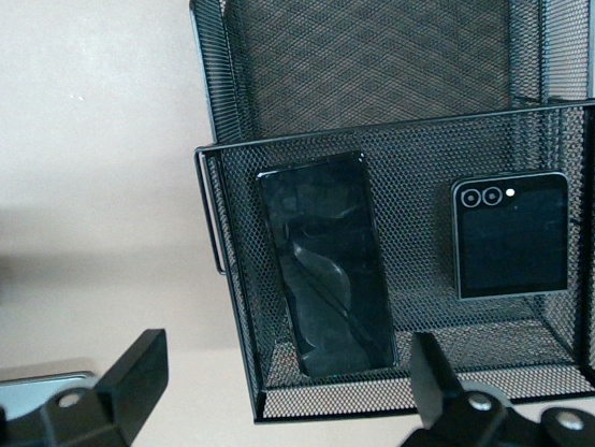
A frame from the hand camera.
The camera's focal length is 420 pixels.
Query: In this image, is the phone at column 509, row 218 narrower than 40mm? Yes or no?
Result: No
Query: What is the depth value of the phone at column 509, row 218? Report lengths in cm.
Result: 26.2
